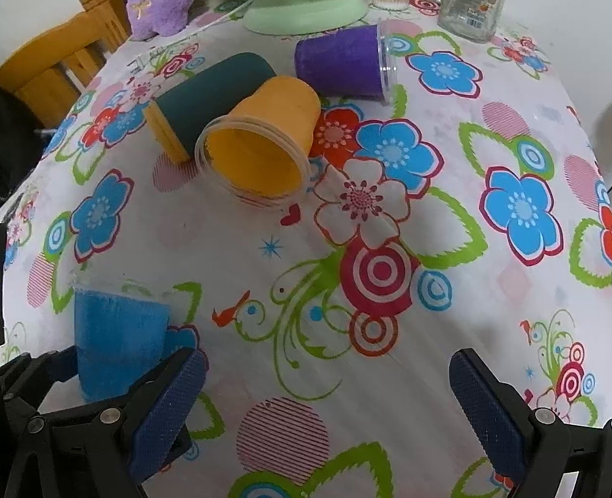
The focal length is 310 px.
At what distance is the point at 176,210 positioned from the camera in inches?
9.00

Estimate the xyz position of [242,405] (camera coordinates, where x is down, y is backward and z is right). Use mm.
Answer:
(96, -168, -41)

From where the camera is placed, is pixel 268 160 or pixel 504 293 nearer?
pixel 504 293

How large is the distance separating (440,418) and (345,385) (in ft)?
0.206

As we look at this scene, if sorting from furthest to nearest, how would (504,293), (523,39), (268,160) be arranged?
(523,39)
(268,160)
(504,293)

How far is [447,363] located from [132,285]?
0.756ft

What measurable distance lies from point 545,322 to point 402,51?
30.3cm

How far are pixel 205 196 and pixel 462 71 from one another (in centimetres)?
29.1

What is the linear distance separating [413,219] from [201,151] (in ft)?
0.486

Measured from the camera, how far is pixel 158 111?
199 millimetres

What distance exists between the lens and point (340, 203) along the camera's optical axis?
21.1cm

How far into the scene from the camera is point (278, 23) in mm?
308

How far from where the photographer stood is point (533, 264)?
0.175 meters

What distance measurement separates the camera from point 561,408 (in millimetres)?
133

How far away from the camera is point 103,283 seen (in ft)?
0.704

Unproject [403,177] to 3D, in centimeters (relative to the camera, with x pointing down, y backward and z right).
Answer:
(-5.3, -21.2, 7.1)

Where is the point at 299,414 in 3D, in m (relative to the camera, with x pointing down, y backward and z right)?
(0.098, -0.163, -0.005)

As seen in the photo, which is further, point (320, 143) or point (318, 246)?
point (320, 143)

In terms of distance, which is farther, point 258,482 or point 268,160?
point 268,160

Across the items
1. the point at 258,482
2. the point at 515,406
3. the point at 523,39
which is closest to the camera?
the point at 515,406

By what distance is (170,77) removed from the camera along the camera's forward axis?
1.021 ft

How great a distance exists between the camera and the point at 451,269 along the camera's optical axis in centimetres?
18.3

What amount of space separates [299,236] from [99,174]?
238 millimetres
